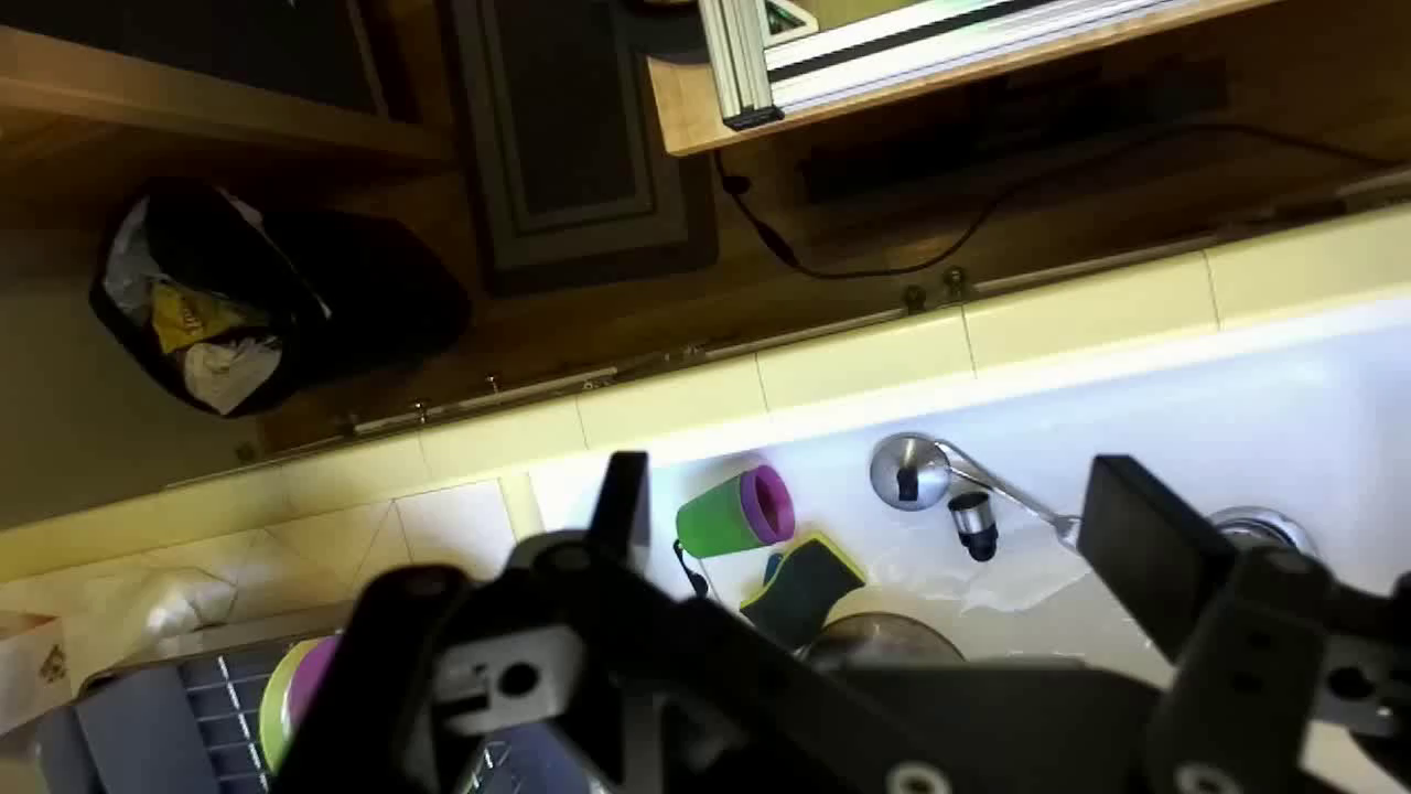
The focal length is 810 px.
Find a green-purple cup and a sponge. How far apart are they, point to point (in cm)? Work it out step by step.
Green-purple cup: pixel (738, 513), depth ≈ 75.2 cm
Sponge: pixel (803, 591), depth ≈ 81.0 cm
Gap in the image plane ≈ 11.0 cm
Depth gap = 81.0 − 75.2 = 5.8 cm
Distance = √(gap in the image plane² + depth gap²) = √(11.0² + 5.8²) = 12.4 cm
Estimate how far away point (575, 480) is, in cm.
70.0
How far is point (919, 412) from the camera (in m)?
0.603
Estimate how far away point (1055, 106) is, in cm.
127.7
